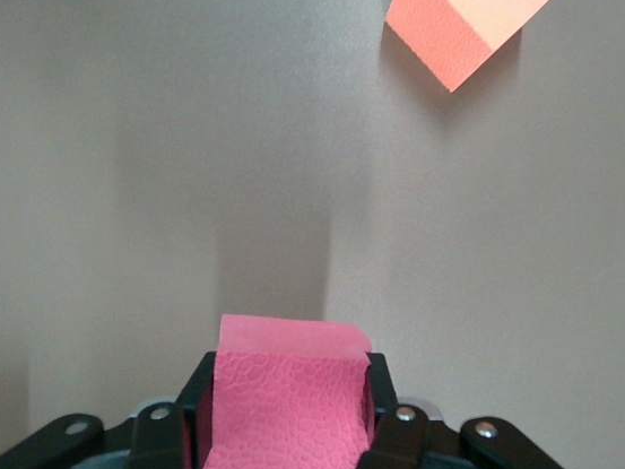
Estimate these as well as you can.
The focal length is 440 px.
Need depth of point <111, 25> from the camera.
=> Roughly 257 mm
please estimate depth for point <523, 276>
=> Roughly 259 mm
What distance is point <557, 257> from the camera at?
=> Roughly 259 mm
